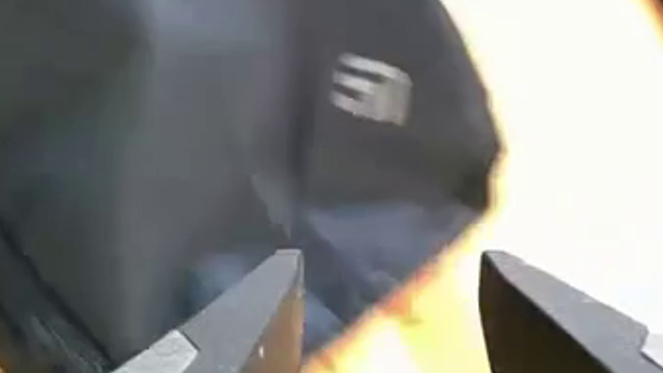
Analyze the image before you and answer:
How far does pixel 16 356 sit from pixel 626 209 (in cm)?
35.6

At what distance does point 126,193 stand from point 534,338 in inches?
5.82

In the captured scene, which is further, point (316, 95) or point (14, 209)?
point (316, 95)

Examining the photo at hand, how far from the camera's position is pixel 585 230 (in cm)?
38.8

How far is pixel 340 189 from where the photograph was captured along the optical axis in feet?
0.816

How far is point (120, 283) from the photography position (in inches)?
7.75

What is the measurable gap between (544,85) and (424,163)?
0.187 metres

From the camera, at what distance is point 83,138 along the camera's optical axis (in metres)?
0.199

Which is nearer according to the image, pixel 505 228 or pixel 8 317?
pixel 8 317

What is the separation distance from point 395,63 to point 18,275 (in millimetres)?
156

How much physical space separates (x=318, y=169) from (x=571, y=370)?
17.8 centimetres

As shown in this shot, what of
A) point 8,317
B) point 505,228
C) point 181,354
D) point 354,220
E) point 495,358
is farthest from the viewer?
point 505,228

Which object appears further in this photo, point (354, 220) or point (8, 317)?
point (354, 220)

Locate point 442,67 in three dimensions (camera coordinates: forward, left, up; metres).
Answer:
(0.259, -0.045, 0.048)

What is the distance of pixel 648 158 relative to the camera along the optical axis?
16.75 inches

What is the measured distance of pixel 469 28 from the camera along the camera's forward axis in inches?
15.66

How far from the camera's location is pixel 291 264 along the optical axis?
10.0cm

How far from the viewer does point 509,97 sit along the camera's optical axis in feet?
1.293

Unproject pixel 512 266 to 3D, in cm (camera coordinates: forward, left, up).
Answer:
(9.7, -2.8, -1.2)

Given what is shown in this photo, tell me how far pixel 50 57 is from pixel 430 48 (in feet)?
0.467

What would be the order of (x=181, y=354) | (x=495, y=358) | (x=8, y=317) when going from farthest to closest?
(x=8, y=317) > (x=495, y=358) > (x=181, y=354)

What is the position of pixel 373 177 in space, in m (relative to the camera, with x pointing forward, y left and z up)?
(0.254, -0.017, 0.004)

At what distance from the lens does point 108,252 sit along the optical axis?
19.6 cm
